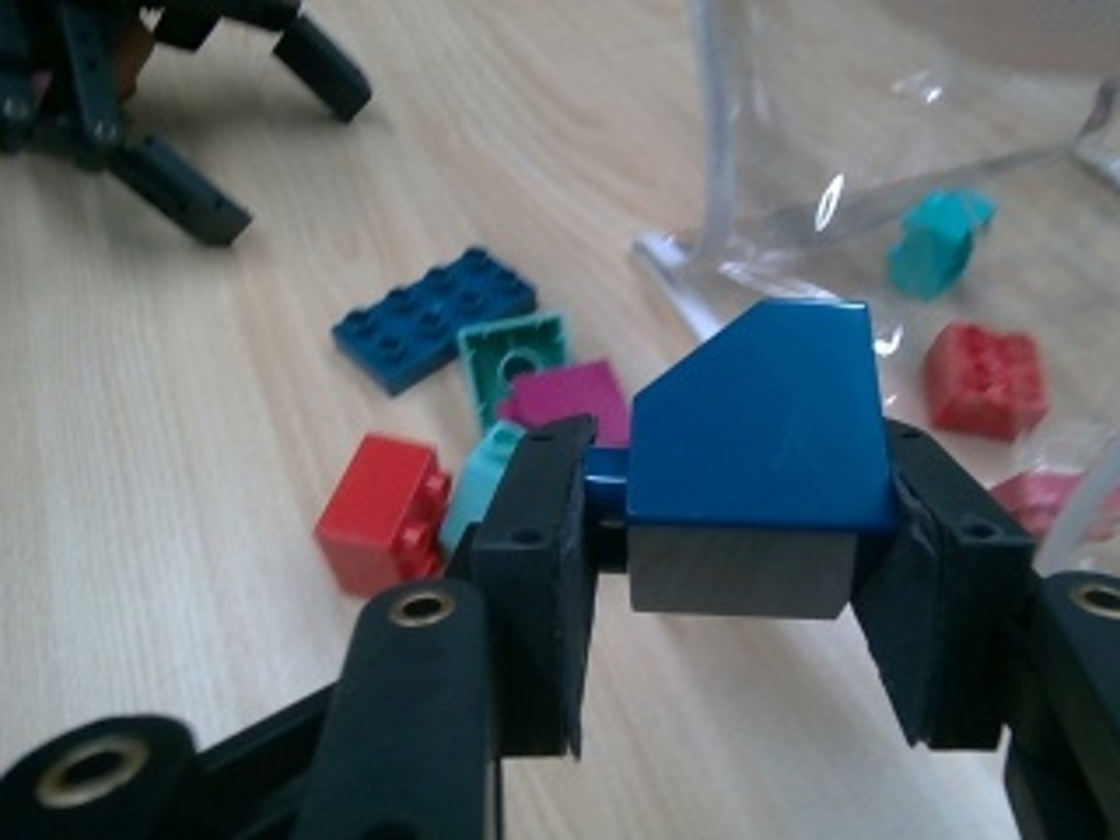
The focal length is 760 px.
<question>To swap the places of the teal brick at [939, 239] and the green brick at [512, 358], which way in the image must the green brick at [512, 358] move, left or right? Answer in JSON.</question>
<answer>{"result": "right"}</answer>
<question>Suppose the teal brick at [939, 239] gets towed away from the blue sloped brick at [761, 421]. Which side of the teal brick at [939, 239] is at the back, left or right? Answer in JSON.</question>
<answer>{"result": "left"}</answer>
<question>If the image were flipped so that left becomes right, which side of the blue sloped brick at [761, 421] would the green brick at [512, 358] be on, right or left? Answer in JSON.</question>
<answer>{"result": "right"}</answer>
<question>With two side-by-side cameras at this spot, which would have the smaller pixel offset between views: the teal brick at [939, 239] or the blue sloped brick at [761, 421]? Answer in JSON.</question>
<answer>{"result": "the teal brick"}</answer>
